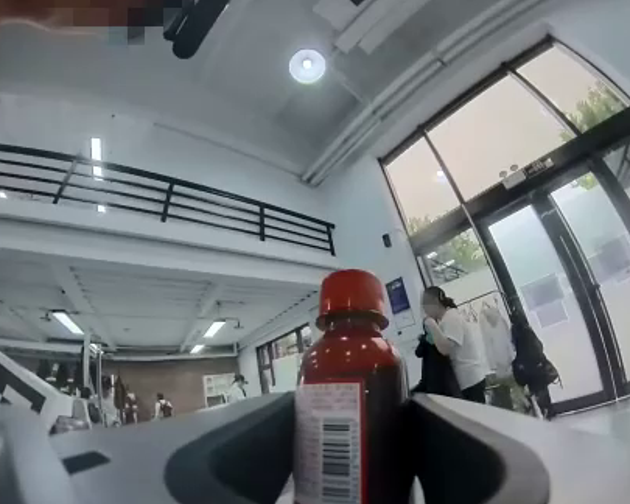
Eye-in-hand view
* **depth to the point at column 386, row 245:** 3.18 m
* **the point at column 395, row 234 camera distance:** 3.13 m
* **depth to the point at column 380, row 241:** 3.32 m
